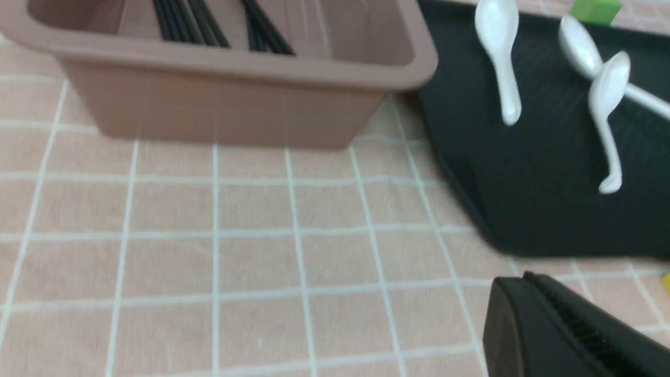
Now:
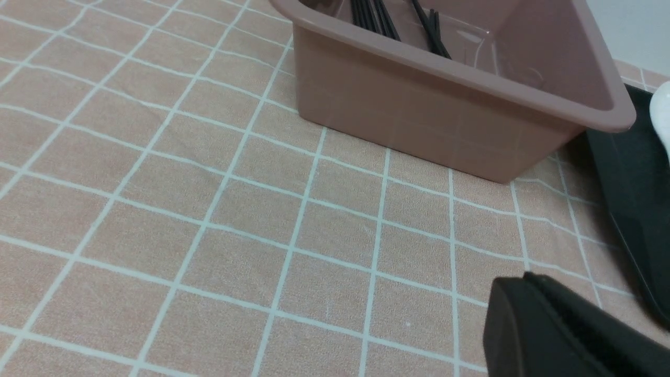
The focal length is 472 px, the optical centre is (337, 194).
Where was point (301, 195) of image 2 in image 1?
[120, 233]
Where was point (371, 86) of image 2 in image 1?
[161, 96]
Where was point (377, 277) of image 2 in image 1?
[220, 301]
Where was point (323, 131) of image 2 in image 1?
[135, 145]
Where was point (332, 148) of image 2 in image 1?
[148, 164]
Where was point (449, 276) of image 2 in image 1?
[297, 271]
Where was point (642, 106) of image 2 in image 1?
[468, 18]
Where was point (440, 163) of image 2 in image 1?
[274, 145]
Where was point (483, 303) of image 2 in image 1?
[335, 289]
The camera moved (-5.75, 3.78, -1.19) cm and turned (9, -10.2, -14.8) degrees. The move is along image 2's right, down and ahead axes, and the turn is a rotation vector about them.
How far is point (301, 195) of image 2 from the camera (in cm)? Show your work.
In image 1: (120, 233)
Lens distortion: small
Corrected for the turn = (120, 233) rotated by (-9, 10.2, 14.8) degrees = (200, 259)
Shift in x = 200 - 301 = -101 px
Pixels from centre = 200 - 337 = -137 px
Depth = (focal length * move right - pixels from centre * move ahead) / shift = (472 * (-5.75) - (-137) * (-1.19)) / (-101) = (-2714 - 163.03) / (-101) = -2877.03 / (-101) = 28.5 cm
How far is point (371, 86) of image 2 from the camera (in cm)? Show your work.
In image 1: (161, 96)
Lens distortion: small
Corrected for the turn = (161, 96) rotated by (-9, 10.2, 14.8) degrees = (273, 145)
Shift in x = 273 - 371 = -98 px
Pixels from centre = 273 - 337 = -64 px
Depth = (focal length * move right - pixels from centre * move ahead) / shift = (472 * (-5.75) - (-64) * (-1.19)) / (-98) = (-2714 - 76.16) / (-98) = -2790.16 / (-98) = 28.5 cm
